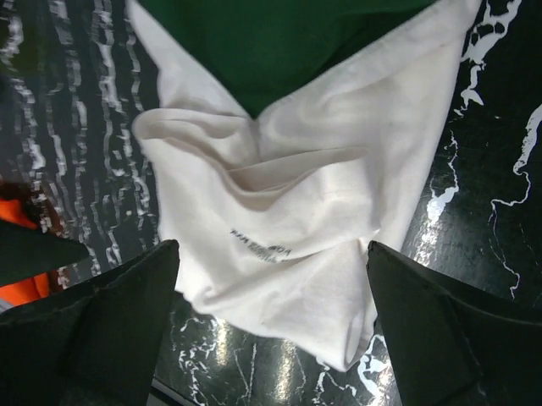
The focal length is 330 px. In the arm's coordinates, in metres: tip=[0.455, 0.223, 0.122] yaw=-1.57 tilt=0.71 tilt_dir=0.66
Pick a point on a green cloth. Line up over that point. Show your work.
Green cloth: pixel (262, 46)
Where the gripper would land: (329, 200)
Gap right in the picture ≈ -0.056 m
Gap up in the picture ≈ 0.097 m
Picture right, in the arm's axes = (cos(yaw), sin(yaw)) = (cos(-1.57), sin(-1.57)) = (0.001, -1.000)
Picture up, in the arm's axes = (-sin(yaw), cos(yaw)) = (1.000, 0.001)
Move = gap right * picture right + gap up * picture up = -0.056 * (0.001, -1.000) + 0.097 * (1.000, 0.001) = (0.097, 0.056) m
Goal = tip + move = (0.455, 0.223) + (0.097, 0.056) = (0.552, 0.279) m
Length of the move = sqrt(0.097^2 + 0.056^2) = 0.112 m
Lined up before the move (within 0.02 m)? 0.112 >= 0.02, so no
